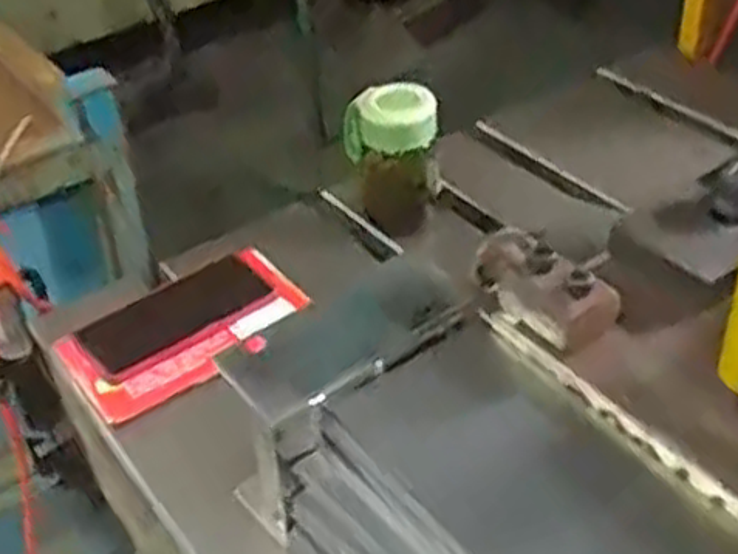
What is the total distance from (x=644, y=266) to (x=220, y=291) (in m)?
0.37

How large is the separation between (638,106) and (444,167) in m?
0.28

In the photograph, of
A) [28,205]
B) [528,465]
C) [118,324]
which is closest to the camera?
[528,465]

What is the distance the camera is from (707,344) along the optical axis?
607 mm

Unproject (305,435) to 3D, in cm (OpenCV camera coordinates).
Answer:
(-3.8, 9.5, 60.2)

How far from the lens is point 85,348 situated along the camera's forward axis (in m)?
0.82

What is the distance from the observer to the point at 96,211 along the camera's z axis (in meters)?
1.14

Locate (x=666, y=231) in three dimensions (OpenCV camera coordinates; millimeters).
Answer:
(197, -30, 681)

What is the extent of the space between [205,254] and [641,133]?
0.47 m

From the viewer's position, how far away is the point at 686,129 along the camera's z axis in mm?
1061

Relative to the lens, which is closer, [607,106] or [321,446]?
[321,446]

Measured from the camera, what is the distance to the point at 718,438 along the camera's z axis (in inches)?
22.29

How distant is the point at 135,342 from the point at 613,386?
1.386 ft

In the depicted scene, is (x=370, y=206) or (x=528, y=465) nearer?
(x=528, y=465)

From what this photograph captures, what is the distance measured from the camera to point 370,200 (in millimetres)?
924

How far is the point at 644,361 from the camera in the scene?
614mm

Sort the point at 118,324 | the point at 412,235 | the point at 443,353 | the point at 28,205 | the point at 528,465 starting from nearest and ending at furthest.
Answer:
1. the point at 528,465
2. the point at 443,353
3. the point at 118,324
4. the point at 412,235
5. the point at 28,205

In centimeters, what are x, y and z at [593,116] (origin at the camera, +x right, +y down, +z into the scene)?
(24.0, -17.1, 109.3)

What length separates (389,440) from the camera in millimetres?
610

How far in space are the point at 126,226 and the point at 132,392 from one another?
412 millimetres

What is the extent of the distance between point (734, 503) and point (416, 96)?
1.583 ft

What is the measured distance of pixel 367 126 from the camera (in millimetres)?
899

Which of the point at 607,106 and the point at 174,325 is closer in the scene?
the point at 174,325
